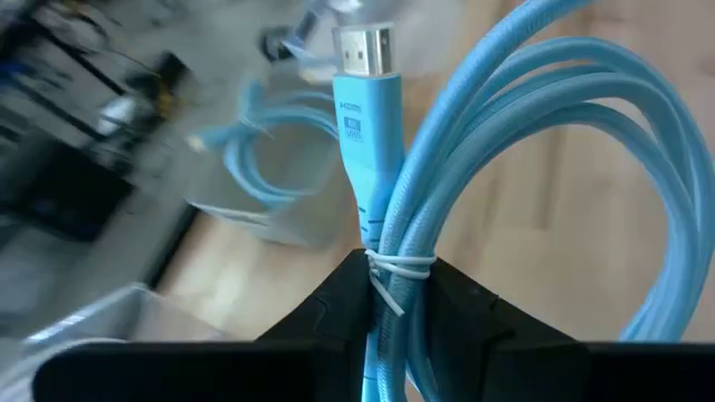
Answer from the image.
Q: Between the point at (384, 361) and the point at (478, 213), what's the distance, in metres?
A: 0.231 meters
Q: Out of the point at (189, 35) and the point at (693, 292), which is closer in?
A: the point at (693, 292)
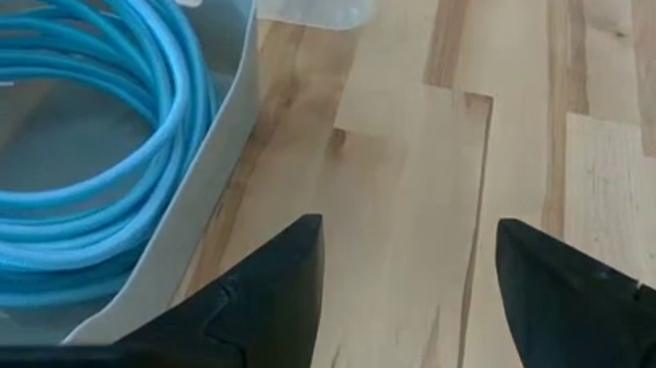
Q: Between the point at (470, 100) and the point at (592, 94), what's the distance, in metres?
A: 0.076 meters
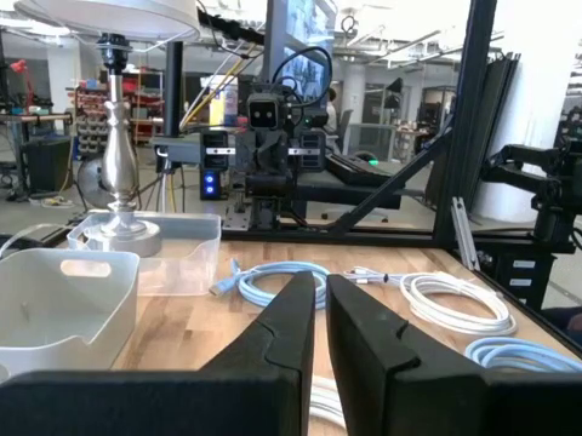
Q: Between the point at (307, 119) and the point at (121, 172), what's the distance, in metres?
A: 0.272 meters
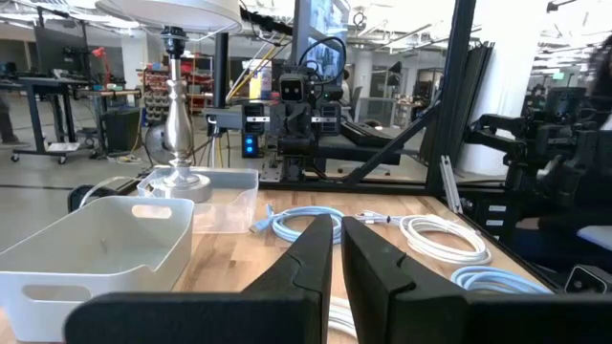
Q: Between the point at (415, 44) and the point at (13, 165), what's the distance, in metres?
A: 4.060 meters
